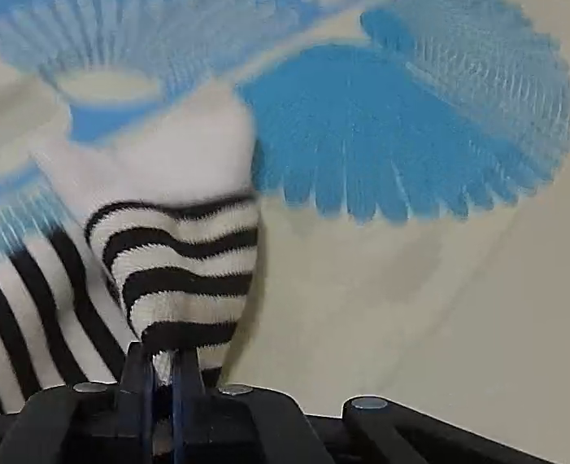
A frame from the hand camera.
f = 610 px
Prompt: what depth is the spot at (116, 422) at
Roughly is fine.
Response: 9 cm.

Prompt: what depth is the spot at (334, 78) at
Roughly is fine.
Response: 30 cm.

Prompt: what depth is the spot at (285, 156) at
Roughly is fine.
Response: 26 cm.

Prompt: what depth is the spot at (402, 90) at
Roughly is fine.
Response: 29 cm.

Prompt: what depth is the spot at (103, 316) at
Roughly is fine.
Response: 20 cm.

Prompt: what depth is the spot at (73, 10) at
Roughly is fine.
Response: 33 cm.

